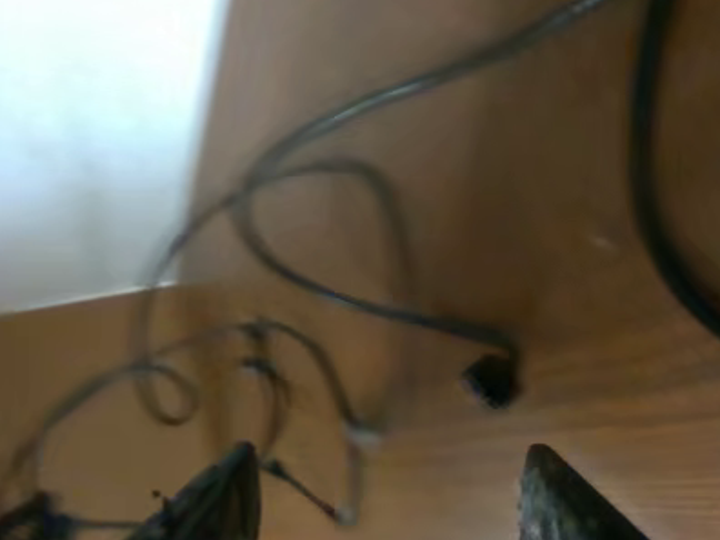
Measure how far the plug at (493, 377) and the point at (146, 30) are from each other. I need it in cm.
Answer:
roughly 46.7 centimeters
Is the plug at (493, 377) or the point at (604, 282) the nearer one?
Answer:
the point at (604, 282)
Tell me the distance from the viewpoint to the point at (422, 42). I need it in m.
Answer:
roughly 0.262 meters
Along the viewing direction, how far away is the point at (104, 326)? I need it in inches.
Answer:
roughly 43.9 inches
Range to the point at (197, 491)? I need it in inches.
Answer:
roughly 3.0 inches
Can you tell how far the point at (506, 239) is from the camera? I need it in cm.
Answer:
roughly 23.1 centimeters
